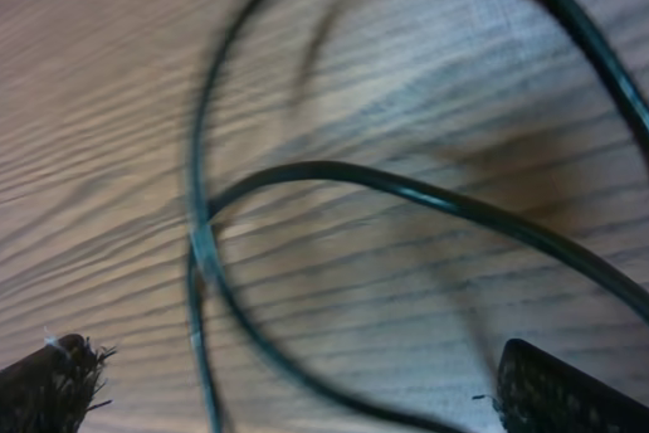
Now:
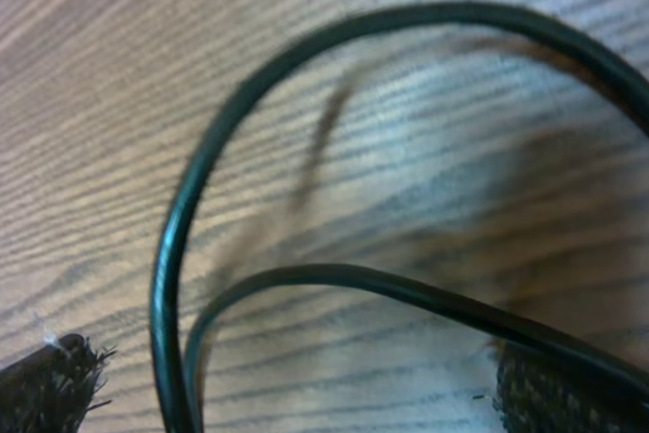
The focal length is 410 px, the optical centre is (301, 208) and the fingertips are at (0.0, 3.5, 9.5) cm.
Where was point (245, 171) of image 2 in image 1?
[247, 85]
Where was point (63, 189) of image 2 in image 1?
[76, 110]
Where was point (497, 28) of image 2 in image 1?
out of view
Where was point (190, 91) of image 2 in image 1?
[195, 12]
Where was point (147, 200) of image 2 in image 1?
[158, 117]
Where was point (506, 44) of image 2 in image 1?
out of view
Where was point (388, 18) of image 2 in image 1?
out of view
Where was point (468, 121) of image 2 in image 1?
[437, 34]
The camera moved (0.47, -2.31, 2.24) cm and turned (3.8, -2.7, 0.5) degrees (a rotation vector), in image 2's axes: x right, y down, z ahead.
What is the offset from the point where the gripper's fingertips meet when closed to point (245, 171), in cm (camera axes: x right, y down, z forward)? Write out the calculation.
Match in image 1: (247, 85)
Lens distortion: small
With the camera's turn undone = (247, 85) rotated by (-3.8, 2.7, -0.5) degrees = (266, 115)
Parallax in y = 115 - 171 = -56 px
Pixels from centre = 115 - 208 = -93 px
Depth = (focal length × move down - pixels from centre × move ahead) / parallax = (410 × (-2.31) - (-93) × 2.24) / (-56) = (-947.1 - (-208.32)) / (-56) = -738.78 / (-56) = 13.2 cm
Right of the camera = (x - centre x) × depth / focal length = (245 - 301) × 13.2 / 410 = -1.8 cm
Down from the camera = (y - centre y) × depth / focal length = (171 - 208) × 13.2 / 410 = -1.2 cm
Offset = (right, down, depth) - fingertips = (-1.8, -1.2, 13.2) - (0.0, 3.5, 9.5) = (-1.8, -4.7, 3.7) cm
Would the fingertips close on that exact spot? no
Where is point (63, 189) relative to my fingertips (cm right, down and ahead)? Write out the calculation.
Match in image 1: (76, 110)
Lens distortion: small
With the camera's turn undone = (76, 110) rotated by (-3.8, 2.7, -0.5) degrees = (103, 142)
Parallax in y = 142 - 189 = -47 px
Pixels from centre = 142 - 208 = -66 px
Depth = (focal length × move down - pixels from centre × move ahead) / parallax = (410 × (-2.31) - (-66) × 2.24) / (-47) = (-947.1 - (-147.84)) / (-47) = -799.26 / (-47) = 17.0 cm
Right of the camera = (x - centre x) × depth / focal length = (63 - 301) × 17.0 / 410 = -9.9 cm
Down from the camera = (y - centre y) × depth / focal length = (189 - 208) × 17.0 / 410 = -0.8 cm
Offset = (right, down, depth) - fingertips = (-9.9, -0.8, 17.0) - (0.0, 3.5, 9.5) = (-9.9, -4.3, 7.5) cm
Would the fingertips close on that exact spot? no
